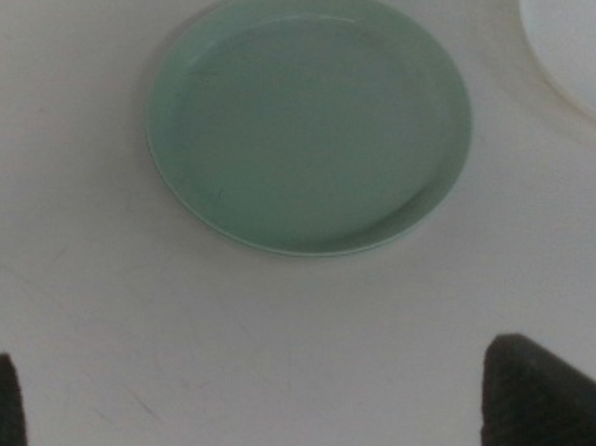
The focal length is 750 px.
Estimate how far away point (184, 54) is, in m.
0.48
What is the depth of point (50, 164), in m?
0.45
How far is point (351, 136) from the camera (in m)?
0.45
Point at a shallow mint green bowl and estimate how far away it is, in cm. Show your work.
Location: (308, 124)
Edge pixels: (149, 121), (469, 121)
Size in pixels = 469 − 149 = 320 px
Real size ≈ 19.2 cm
Distance from the camera = focal length × real size / size in pixels = 750 × 19.2 / 320 = 45.0 cm
